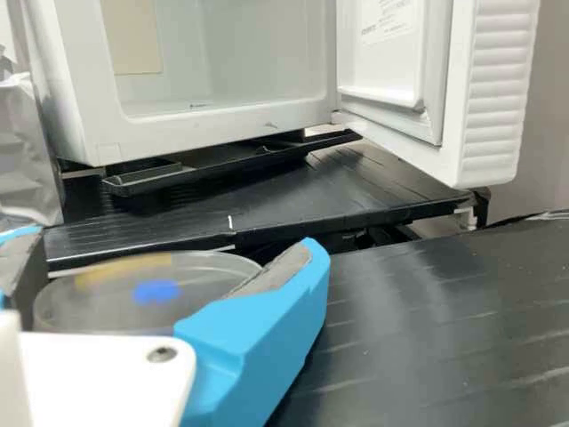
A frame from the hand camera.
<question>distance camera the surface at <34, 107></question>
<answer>29.4 centimetres.</answer>
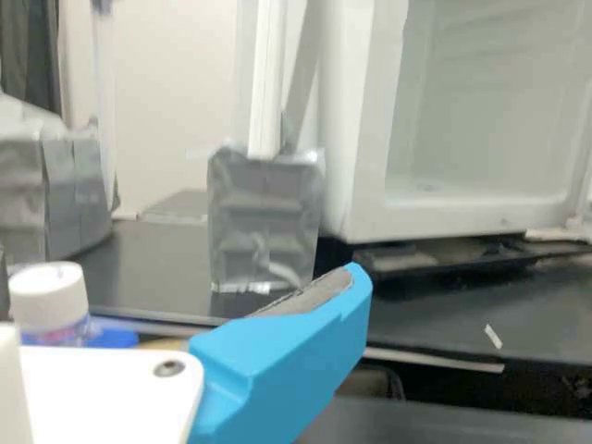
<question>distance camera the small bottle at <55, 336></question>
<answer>23.6 centimetres.</answer>
